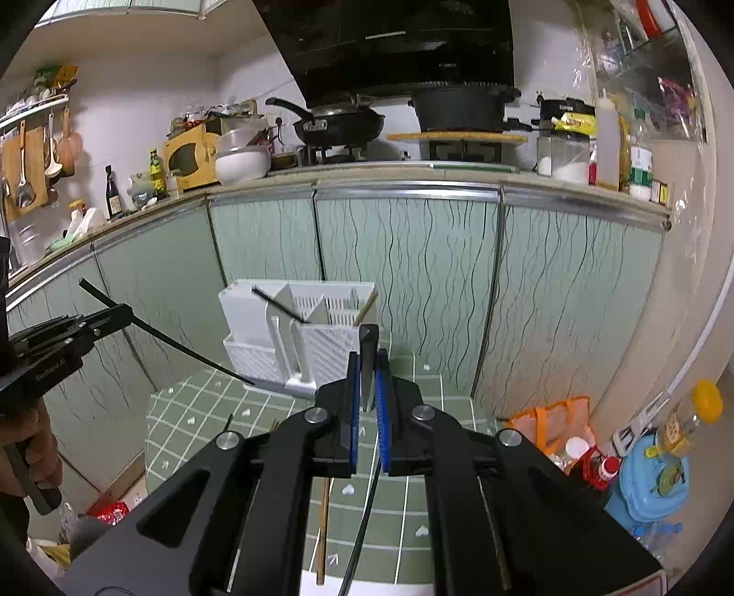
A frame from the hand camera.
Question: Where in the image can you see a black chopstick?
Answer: (275,302)

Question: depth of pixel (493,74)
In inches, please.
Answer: 27.8 inches.

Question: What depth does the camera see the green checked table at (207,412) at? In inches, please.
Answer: 16.1 inches.

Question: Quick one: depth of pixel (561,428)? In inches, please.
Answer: 20.6 inches.

